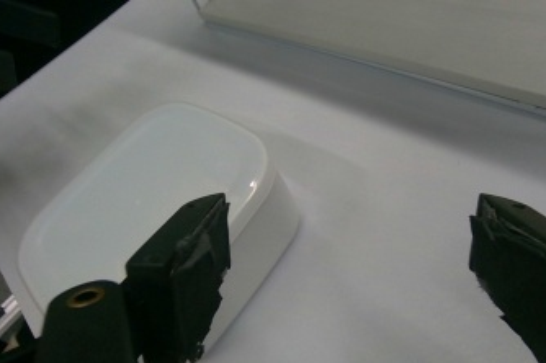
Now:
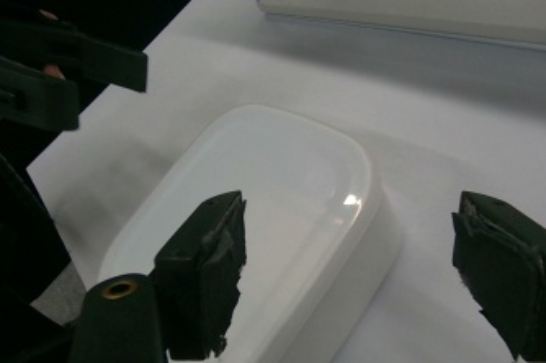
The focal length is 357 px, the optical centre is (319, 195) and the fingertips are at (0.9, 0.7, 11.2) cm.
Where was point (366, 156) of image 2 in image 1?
[265, 150]
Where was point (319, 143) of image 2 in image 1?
[229, 137]
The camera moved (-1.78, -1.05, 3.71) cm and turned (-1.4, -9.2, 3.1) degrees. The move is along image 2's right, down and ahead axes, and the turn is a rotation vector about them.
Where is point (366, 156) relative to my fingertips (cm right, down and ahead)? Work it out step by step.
Same point in image 1: (265, 150)
Lens distortion: small
With the camera's turn undone = (265, 150) rotated by (1.4, 9.2, -3.1) degrees = (320, 143)
Shift in x = 320 - 366 = -46 px
Pixels from centre = 320 - 319 = 1 px
Depth = (focal length * move right - pixels from centre * move ahead) / shift = (357 * (-1.78) - 1 * 3.71) / (-46) = (-635.46 - 3.71) / (-46) = -639.17 / (-46) = 13.9 cm
Right of the camera = (x - centre x) * depth / focal length = (366 - 319) * 13.9 / 357 = 1.8 cm
Down from the camera = (y - centre y) * depth / focal length = (156 - 195) * 13.9 / 357 = -1.5 cm
From the fingertips = (right, down, depth) - fingertips = (1.8, -1.5, 13.9) - (0.9, 0.7, 11.2) = (0.9, -2.2, 2.7) cm
Between the fingers? no
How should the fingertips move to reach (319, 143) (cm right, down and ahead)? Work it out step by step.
Same point in image 1: (229, 137)
Lens distortion: small
With the camera's turn undone = (229, 137) rotated by (1.4, 9.2, -3.1) degrees = (285, 133)
Shift in x = 285 - 319 = -34 px
Pixels from centre = 285 - 319 = -34 px
Depth = (focal length * move right - pixels from centre * move ahead) / shift = (357 * (-1.78) - (-34) * 3.71) / (-34) = (-635.46 - (-126.14)) / (-34) = -509.32 / (-34) = 15.0 cm
Right of the camera = (x - centre x) * depth / focal length = (319 - 319) * 15.0 / 357 = 0.0 cm
Down from the camera = (y - centre y) * depth / focal length = (143 - 195) * 15.0 / 357 = -2.2 cm
From the fingertips = (right, down, depth) - fingertips = (0.0, -2.2, 15.0) - (0.9, 0.7, 11.2) = (-0.9, -2.9, 3.8) cm
Between the fingers? no
